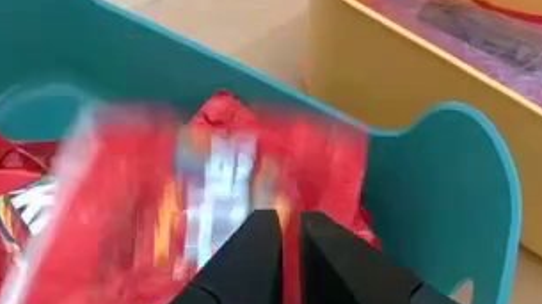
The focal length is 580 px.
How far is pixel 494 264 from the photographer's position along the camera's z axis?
156mm

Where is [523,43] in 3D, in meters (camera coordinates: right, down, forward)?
(0.115, -0.050, 0.267)

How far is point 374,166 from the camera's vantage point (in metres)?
0.211

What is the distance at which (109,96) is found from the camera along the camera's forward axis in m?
0.240

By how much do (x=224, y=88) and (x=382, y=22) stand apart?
0.062 meters

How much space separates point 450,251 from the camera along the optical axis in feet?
0.596

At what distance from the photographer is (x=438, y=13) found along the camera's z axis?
0.280 metres

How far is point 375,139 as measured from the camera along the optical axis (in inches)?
8.01

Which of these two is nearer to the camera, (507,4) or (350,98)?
(350,98)

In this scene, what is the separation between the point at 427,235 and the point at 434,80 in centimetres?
5.3

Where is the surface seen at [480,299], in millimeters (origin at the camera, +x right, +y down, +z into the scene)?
(55, 39, 155)

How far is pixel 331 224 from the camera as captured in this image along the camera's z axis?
9.7 cm

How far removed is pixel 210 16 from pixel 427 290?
23.9cm

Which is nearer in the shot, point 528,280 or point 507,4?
point 528,280

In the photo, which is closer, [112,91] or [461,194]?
[461,194]

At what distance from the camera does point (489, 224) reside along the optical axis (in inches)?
6.59
